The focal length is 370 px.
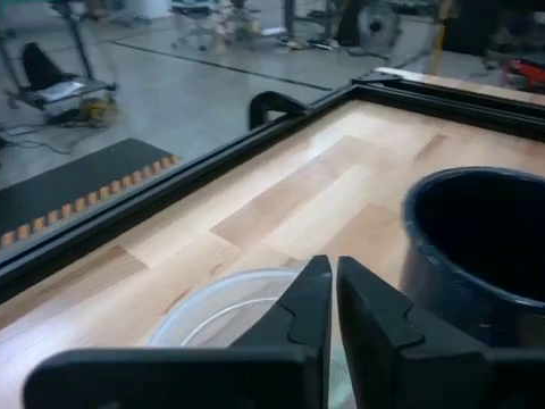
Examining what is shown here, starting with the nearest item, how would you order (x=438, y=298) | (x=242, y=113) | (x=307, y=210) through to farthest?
1. (x=438, y=298)
2. (x=307, y=210)
3. (x=242, y=113)

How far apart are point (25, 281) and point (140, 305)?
0.086m

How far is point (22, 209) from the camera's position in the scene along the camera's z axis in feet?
6.454

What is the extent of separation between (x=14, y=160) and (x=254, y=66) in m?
2.408

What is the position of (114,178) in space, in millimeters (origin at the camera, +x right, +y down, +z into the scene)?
(-909, -147, 2192)

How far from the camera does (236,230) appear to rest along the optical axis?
0.314 metres

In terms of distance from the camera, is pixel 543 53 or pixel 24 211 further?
pixel 543 53

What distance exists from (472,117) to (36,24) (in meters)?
4.125

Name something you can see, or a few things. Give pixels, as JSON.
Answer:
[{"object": "small clear cup", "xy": [218, 312]}]

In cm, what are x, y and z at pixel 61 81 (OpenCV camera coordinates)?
(-172.0, -101.0, 313.9)

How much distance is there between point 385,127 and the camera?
466 millimetres

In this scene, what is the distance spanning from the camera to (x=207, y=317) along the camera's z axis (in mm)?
194

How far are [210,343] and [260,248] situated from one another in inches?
3.56

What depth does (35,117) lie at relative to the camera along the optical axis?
3.003m

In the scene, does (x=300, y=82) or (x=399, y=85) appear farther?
(x=300, y=82)

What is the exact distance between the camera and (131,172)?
2.248 metres

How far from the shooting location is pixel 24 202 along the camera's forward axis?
79.39 inches

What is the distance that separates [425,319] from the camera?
0.214 feet
